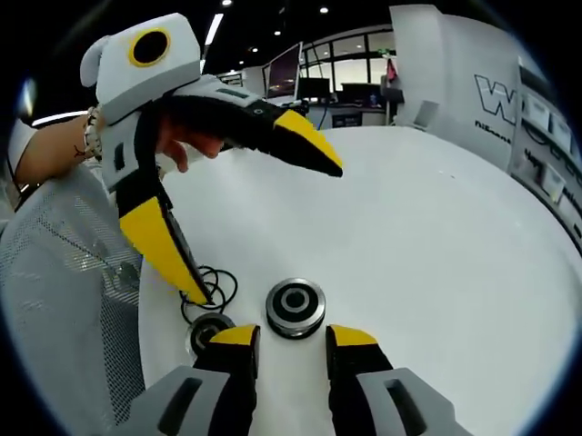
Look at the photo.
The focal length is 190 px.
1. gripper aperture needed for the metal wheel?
4.0 cm.
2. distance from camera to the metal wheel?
12.2 cm.
